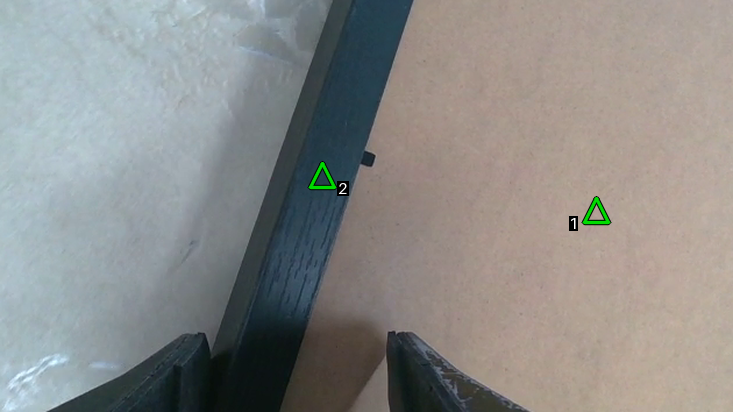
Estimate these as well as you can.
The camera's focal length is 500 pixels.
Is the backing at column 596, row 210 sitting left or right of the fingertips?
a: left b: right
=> b
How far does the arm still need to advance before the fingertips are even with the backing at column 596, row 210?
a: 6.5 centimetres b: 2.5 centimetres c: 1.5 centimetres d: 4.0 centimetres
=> a
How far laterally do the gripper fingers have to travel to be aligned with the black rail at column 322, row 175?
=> right: 0.6 centimetres
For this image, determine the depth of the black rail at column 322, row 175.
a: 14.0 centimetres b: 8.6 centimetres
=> a
